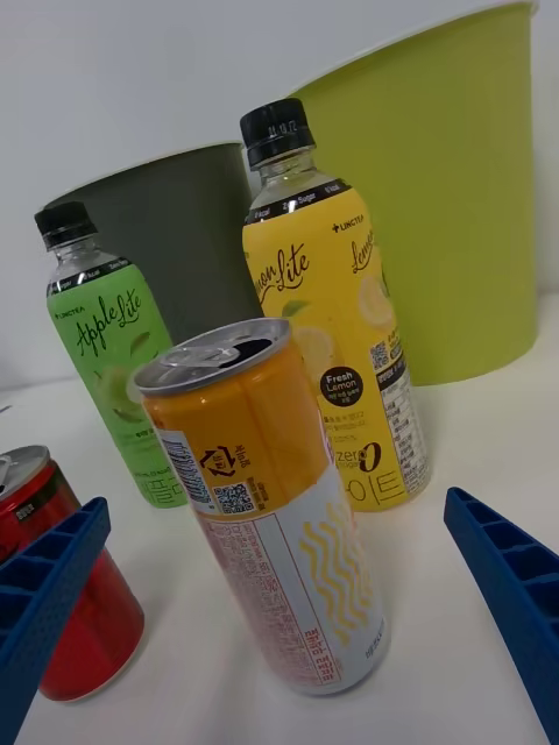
Can u tell how long the orange can is
(A) 13.9 cm
(B) 9.9 cm

(A)

Compute the depth of the orange can in camera coordinates.
(A) 22.1 cm
(B) 36.4 cm
(C) 60.1 cm
(D) 13.4 cm

(D)

How about the orange can, does it exceed 6 cm across?
(A) No
(B) Yes

(A)

